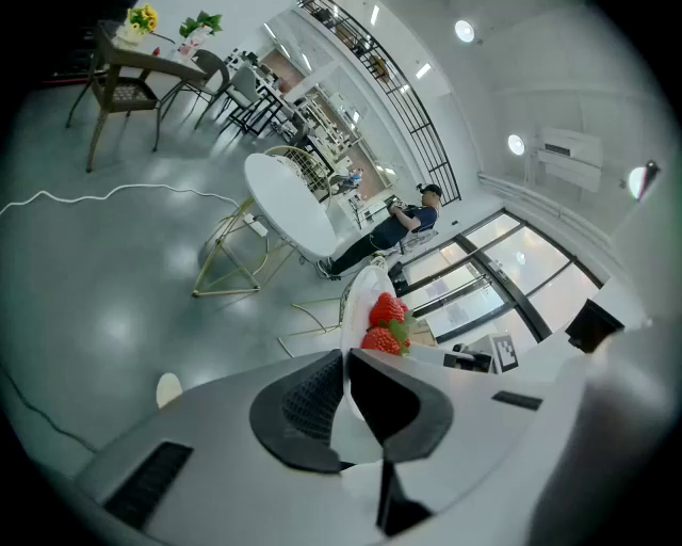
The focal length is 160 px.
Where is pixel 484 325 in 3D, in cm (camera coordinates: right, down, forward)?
(286.0, 108.0, 256.6)

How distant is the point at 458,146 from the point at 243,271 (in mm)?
6170

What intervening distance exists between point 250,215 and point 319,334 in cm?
117.1

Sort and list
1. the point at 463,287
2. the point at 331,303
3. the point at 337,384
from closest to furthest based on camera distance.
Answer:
the point at 337,384
the point at 331,303
the point at 463,287

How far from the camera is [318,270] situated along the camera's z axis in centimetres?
183.5

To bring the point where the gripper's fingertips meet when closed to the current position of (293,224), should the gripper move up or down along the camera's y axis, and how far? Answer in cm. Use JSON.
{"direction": "up", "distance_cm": 20.7}

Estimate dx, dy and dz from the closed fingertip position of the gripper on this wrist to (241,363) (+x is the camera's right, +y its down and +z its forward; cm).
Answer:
(-53.0, 41.4, 57.7)

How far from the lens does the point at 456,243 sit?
417.6 centimetres

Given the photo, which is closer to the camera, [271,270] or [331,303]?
[271,270]

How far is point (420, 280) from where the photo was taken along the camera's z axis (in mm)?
4176

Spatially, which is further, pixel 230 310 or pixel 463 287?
pixel 463 287

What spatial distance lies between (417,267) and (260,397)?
504.3 cm

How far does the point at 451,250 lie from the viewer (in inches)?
164.10

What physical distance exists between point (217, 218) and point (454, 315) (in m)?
4.21

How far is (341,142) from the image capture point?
12.157 ft

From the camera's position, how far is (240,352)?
71.2 centimetres

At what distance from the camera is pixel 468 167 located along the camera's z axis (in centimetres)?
385.2

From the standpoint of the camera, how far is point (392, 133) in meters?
3.60

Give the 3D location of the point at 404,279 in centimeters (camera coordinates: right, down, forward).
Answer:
(178.8, 21.5, 452.4)

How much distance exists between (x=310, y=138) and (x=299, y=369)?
2.54m

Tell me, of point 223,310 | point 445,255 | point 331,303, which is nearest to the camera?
point 223,310

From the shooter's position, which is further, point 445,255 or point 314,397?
point 445,255

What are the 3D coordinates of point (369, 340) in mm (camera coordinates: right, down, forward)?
(22, 58, 131)

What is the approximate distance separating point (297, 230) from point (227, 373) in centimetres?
74.5

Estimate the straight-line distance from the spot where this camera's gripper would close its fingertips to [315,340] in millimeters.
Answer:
1272

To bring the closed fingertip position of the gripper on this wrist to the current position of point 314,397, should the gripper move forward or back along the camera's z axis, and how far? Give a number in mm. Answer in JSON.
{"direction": "back", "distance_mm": 36}

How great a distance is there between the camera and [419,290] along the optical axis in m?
4.07
